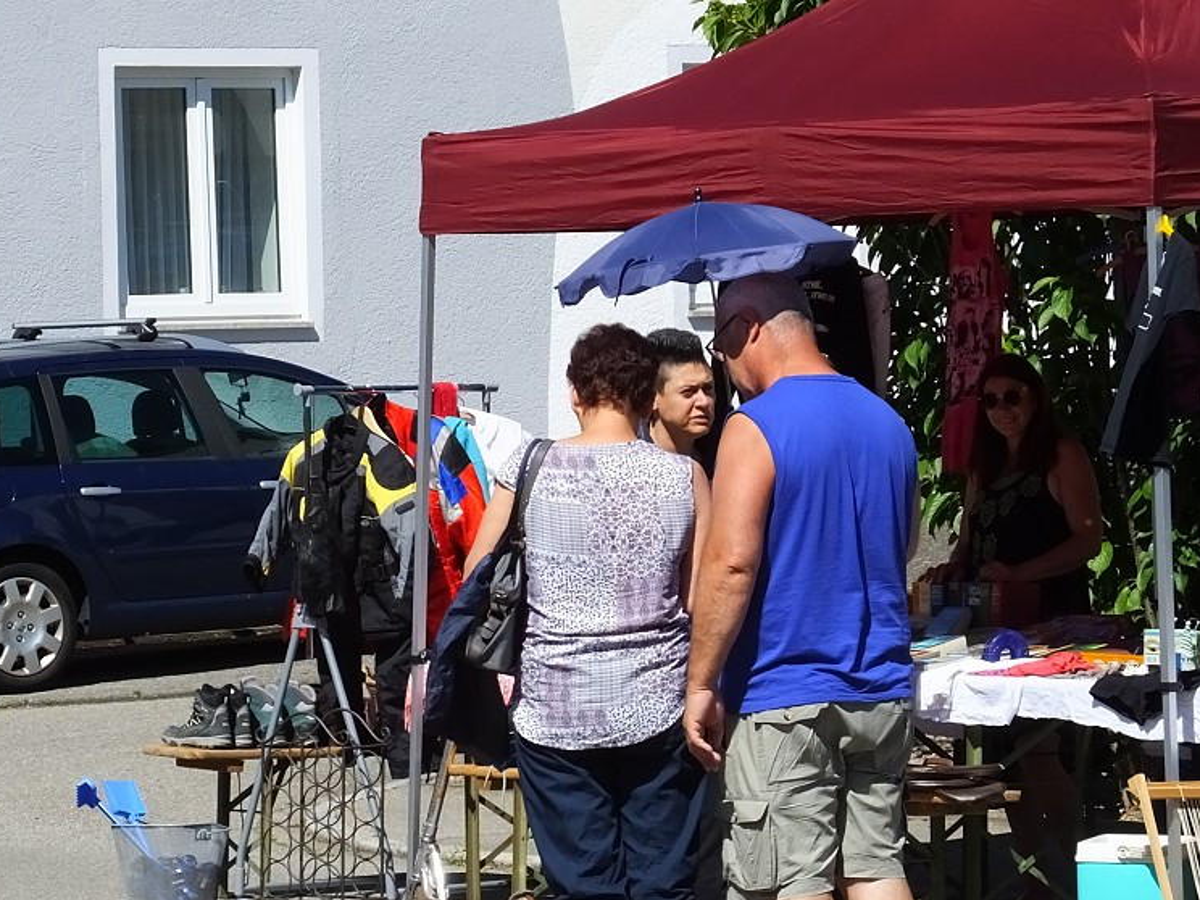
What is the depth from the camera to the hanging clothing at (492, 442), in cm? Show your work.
Opposite edges: (461, 409), (493, 485)
True size parallel to the image plane ≈ 31.3 cm
Apparent size = √((493 - 461)² + (485 - 409)²) = 82 px
Focal length ≈ 5040 px
Distance from the camera = focal length × true size / apparent size = 5040 × 31.3 / 82 = 1923.8 cm
